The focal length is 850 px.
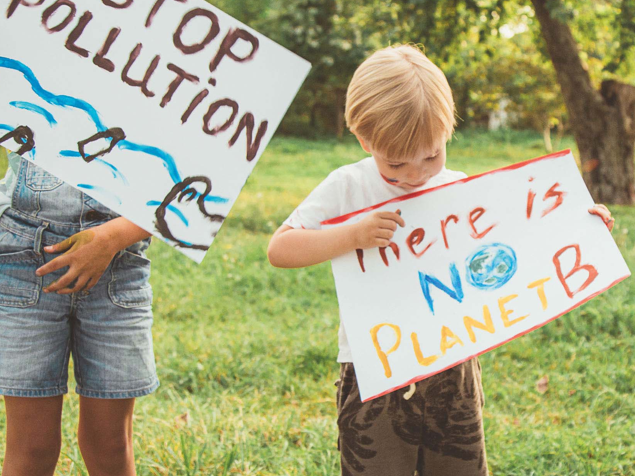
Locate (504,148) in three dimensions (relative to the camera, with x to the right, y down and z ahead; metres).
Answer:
(4.94, -2.38, 21.97)

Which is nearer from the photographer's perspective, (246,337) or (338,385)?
(338,385)

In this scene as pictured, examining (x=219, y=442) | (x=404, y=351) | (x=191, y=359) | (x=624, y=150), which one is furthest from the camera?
(x=624, y=150)

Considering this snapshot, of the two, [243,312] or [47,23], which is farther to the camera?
[243,312]

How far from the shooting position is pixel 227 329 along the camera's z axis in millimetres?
5085

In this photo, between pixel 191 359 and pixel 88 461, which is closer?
pixel 88 461

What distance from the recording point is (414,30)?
33.3 ft

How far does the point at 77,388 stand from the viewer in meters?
2.14

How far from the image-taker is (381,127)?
6.36ft

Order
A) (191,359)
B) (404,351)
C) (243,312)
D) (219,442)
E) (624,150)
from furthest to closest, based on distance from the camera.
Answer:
1. (624,150)
2. (243,312)
3. (191,359)
4. (219,442)
5. (404,351)

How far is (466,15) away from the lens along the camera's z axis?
10719 millimetres

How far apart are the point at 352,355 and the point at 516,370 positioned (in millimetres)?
2545

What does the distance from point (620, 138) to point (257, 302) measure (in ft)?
20.9

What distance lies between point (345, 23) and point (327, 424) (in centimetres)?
1078

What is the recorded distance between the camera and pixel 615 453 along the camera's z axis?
3279 mm

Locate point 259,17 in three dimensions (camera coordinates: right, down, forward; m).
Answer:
(-1.68, -6.82, 27.04)

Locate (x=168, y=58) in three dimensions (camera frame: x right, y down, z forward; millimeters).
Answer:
(-340, -421, 2086)

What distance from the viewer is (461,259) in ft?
6.85

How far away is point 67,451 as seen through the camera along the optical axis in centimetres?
322

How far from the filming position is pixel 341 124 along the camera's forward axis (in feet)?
76.4

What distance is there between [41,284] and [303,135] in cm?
2273

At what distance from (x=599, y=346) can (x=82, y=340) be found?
10.4 ft

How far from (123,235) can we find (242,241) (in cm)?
597
